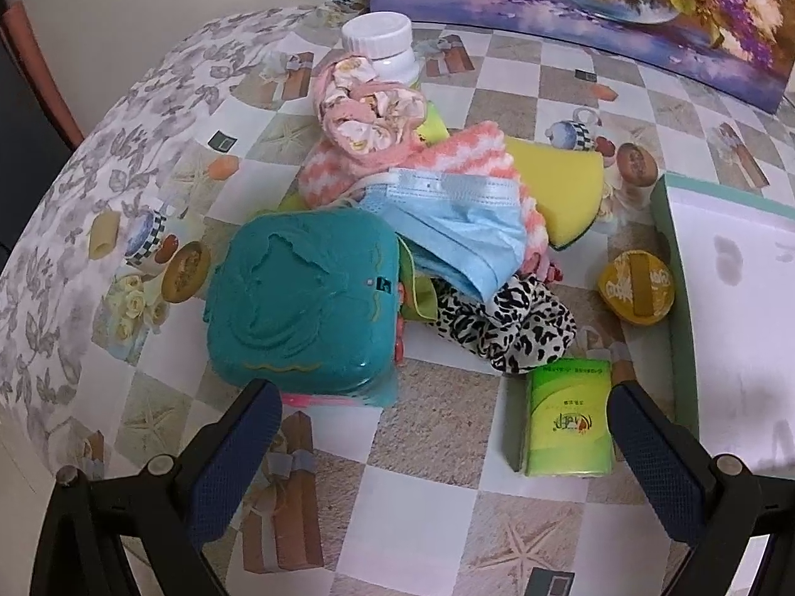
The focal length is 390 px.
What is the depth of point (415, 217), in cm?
17.8
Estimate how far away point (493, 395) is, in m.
0.209
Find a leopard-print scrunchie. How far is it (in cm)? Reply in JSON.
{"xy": [507, 325], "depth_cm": 19.3}
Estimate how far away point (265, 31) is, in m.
0.449
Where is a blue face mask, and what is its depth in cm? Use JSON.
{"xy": [463, 225], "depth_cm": 19.0}
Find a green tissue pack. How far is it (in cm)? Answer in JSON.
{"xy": [566, 419], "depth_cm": 17.8}
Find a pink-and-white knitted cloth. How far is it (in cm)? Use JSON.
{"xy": [444, 152], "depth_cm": 20.4}
